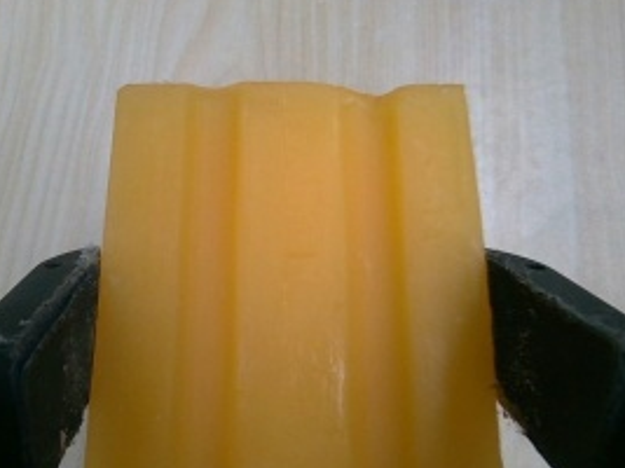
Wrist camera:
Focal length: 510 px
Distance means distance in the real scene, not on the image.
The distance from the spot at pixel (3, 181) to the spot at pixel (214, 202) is 6 inches.
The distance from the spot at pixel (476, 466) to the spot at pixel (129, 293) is 2 inches.
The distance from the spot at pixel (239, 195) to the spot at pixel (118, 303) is 1 inch.
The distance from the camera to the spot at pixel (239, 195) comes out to 3 inches.
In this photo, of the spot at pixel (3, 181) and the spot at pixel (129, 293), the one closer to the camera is the spot at pixel (129, 293).
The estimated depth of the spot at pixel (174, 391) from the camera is 3 inches.
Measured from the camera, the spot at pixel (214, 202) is 3 inches away.
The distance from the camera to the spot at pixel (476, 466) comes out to 3 inches.
